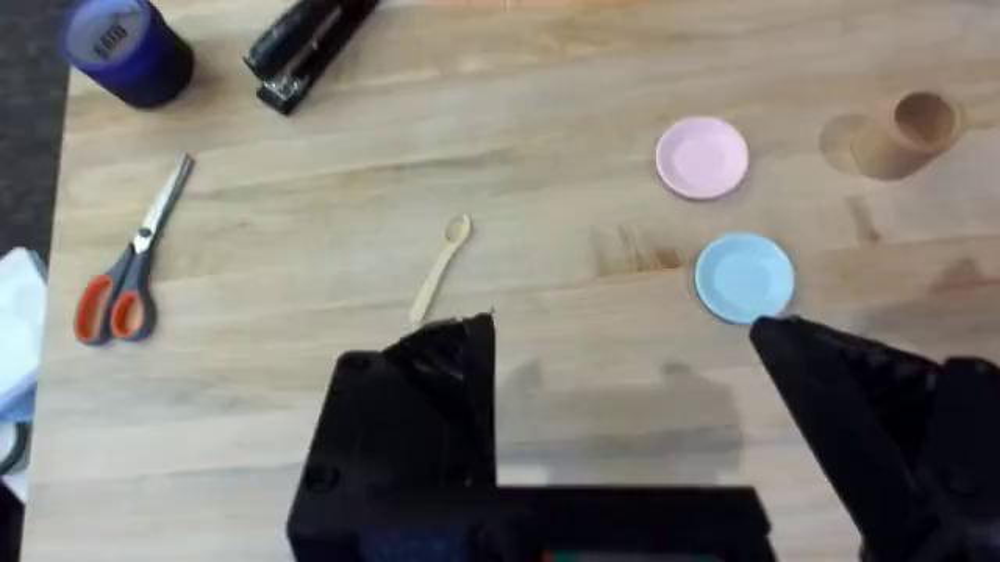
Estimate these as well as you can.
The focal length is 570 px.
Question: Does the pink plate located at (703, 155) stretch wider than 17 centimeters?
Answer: No.

